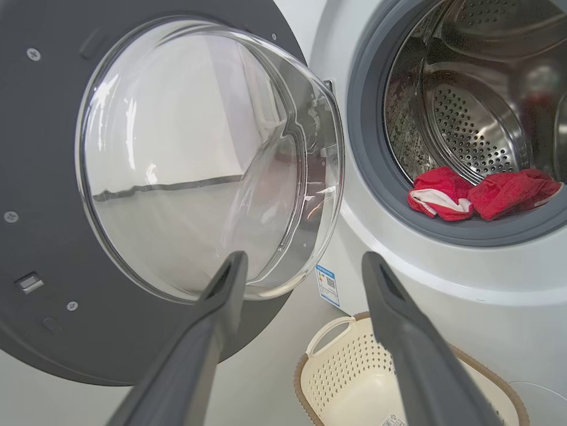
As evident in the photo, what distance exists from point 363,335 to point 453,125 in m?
0.508

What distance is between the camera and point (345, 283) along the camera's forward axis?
62.9cm

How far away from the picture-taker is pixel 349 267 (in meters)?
0.586

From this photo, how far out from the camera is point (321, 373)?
0.481m

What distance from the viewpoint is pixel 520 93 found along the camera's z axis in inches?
21.21

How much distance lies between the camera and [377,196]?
0.478 meters

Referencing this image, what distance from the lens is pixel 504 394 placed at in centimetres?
35.7

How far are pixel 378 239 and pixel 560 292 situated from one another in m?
0.256

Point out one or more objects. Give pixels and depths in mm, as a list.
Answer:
- small blue label (328, 284): 687 mm

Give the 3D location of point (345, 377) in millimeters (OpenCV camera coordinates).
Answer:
(113, 301, 520)

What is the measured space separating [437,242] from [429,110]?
0.394 m

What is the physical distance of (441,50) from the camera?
0.585 m

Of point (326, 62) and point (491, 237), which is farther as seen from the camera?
point (326, 62)

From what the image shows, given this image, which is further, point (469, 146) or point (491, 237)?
point (469, 146)

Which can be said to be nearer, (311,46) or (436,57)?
(311,46)

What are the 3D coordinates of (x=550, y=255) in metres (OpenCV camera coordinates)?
(0.304, 0.049, 0.307)

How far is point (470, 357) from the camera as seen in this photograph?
400 millimetres

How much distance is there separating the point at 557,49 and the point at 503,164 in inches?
9.11
